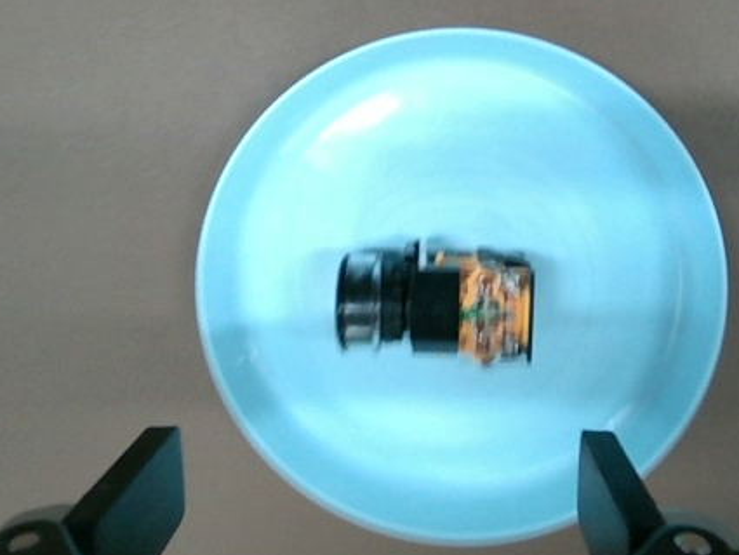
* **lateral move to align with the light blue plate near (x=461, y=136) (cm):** right: 2.4
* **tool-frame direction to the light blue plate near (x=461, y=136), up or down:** up
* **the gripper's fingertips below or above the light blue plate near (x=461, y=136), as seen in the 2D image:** below
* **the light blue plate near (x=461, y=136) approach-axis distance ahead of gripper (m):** 0.081
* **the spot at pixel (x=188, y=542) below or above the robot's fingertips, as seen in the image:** below
